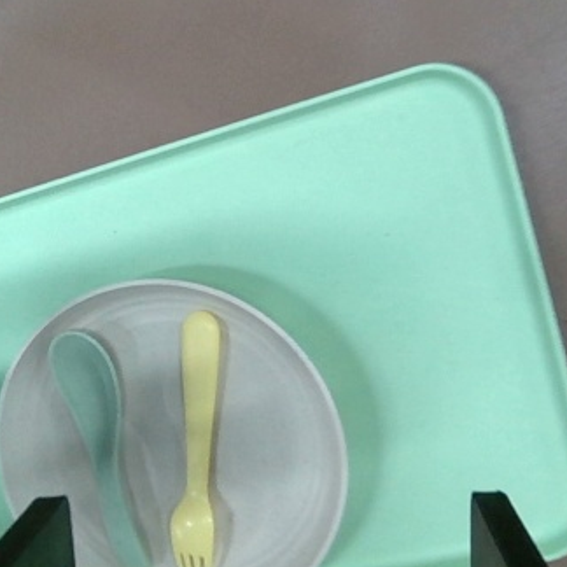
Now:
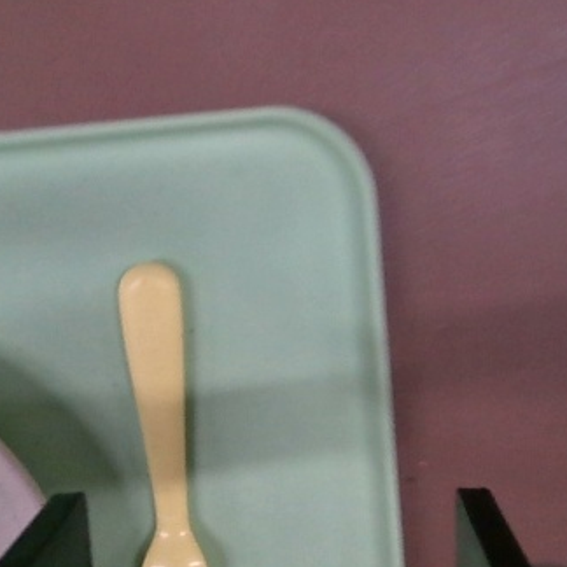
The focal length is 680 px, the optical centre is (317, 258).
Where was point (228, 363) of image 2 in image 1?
[416, 252]
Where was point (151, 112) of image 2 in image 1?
[336, 88]
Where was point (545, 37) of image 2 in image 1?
out of view
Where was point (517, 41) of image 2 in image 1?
out of view
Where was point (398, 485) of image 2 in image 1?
[557, 327]
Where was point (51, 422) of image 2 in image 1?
[300, 315]
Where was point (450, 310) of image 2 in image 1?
out of view
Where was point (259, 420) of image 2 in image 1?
[445, 291]
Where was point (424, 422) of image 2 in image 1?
out of view
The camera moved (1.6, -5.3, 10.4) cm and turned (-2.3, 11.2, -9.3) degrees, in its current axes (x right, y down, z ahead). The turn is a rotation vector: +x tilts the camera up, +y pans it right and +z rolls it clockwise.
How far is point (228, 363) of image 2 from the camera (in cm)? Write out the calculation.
Match in image 1: (416, 252)
Lens distortion: small
With the camera's turn undone = (416, 252) rotated by (2.3, -11.2, 9.3) degrees = (285, 230)
Disparity in y = 230 − 363 = -133 px
Pixels from centre = 230 − 258 = -28 px
Depth = (focal length × move down − pixels from centre × move ahead) ÷ disparity = (680 × (-5.3) − (-28) × 10.4) ÷ (-133) = (-3604 − (-291.2)) ÷ (-133) = -3312.8 ÷ (-133) = 24.9 cm
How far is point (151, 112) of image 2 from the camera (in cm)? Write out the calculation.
Match in image 1: (336, 88)
Lens distortion: small
With the camera's turn undone = (336, 88) rotated by (2.3, -11.2, 9.3) degrees = (232, 51)
Disparity in x = 232 − 151 = 81 px
Pixels from centre = 232 − 317 = -85 px
Depth = (focal length × move right − pixels from centre × move ahead) ÷ disparity = (680 × 1.6 − (-85) × 10.4) ÷ 81 = (1088 − (-884)) ÷ 81 = 1972 ÷ 81 = 24.3 cm
